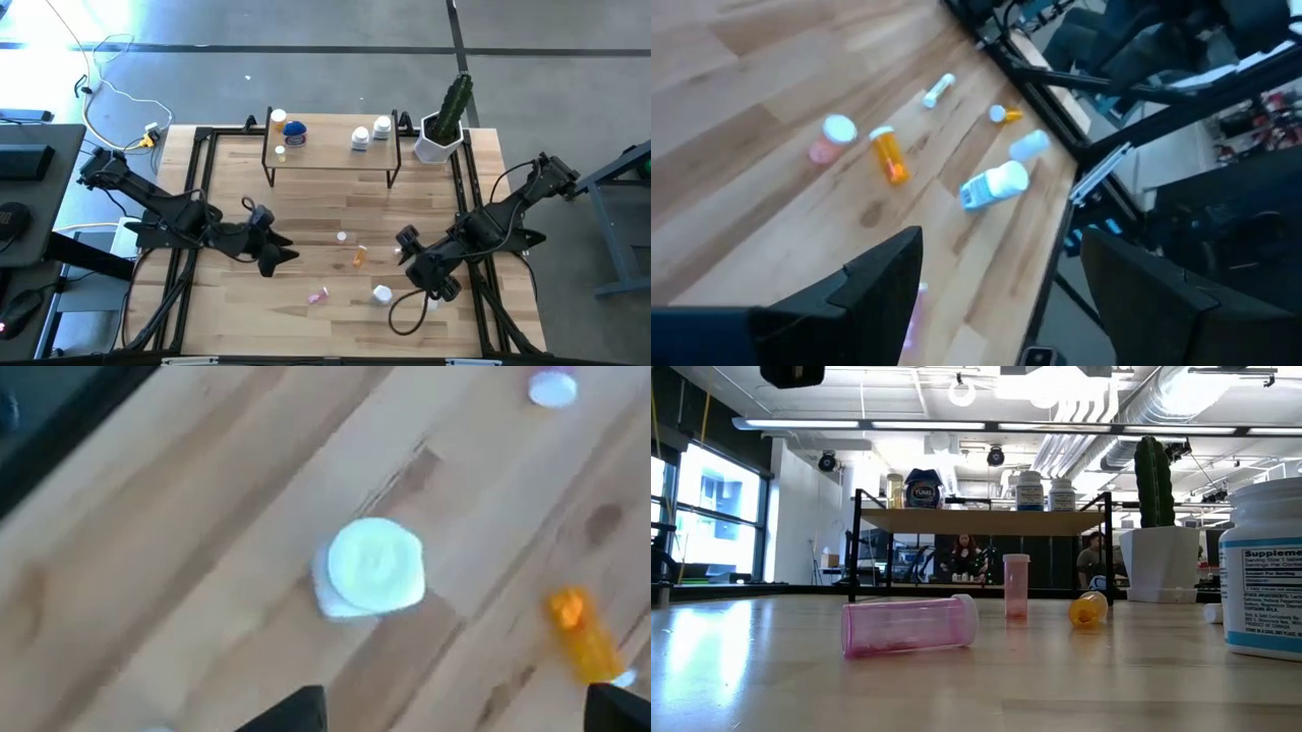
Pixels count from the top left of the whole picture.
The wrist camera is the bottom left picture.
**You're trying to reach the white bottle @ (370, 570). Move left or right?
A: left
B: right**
A

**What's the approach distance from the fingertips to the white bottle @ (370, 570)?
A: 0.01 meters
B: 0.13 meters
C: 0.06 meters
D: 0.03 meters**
B

